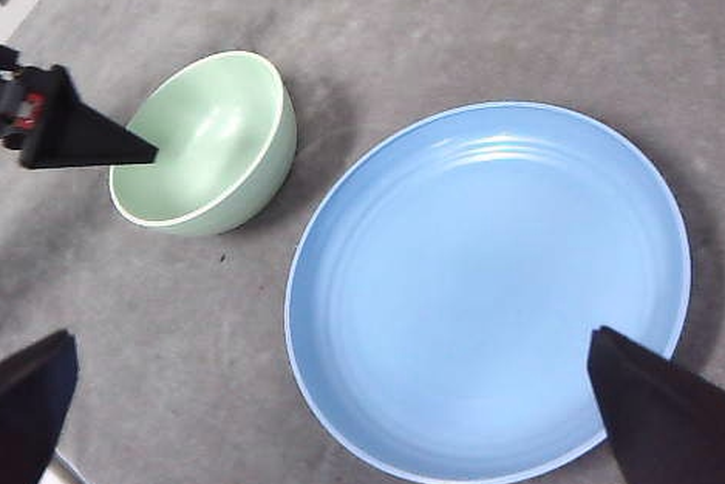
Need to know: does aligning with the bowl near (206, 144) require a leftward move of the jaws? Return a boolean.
True
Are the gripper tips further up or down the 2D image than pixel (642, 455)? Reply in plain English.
The gripper tips are further up in the 2D image.
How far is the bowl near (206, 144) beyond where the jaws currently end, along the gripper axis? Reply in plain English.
In the gripper's forward direction, the gap from the tips to the bowl near (206, 144) measures 15.5 inches.
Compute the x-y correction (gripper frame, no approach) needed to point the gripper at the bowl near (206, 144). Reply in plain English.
Aligning the claw with the bowl near (206, 144) in gripper coordinates takes 3.7 inches left and 3.5 inches down.
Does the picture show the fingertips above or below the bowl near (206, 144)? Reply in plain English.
In the picture, the fingertips are below the bowl near (206, 144).
